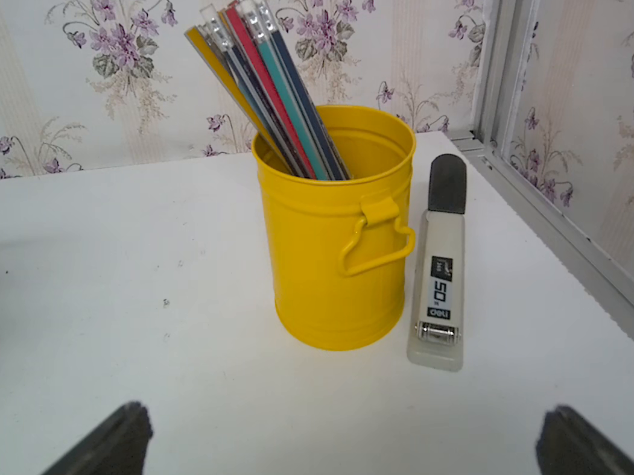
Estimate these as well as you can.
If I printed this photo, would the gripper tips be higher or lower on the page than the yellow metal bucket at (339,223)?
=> The gripper tips are lower in the photo.
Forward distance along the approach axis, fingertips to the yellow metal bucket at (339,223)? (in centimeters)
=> Ignoring sideways offset, the yellow metal bucket at (339,223) is ahead of the fingertips along the approach axis by 12.0 centimeters.
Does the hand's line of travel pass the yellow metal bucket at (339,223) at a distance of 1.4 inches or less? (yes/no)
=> yes
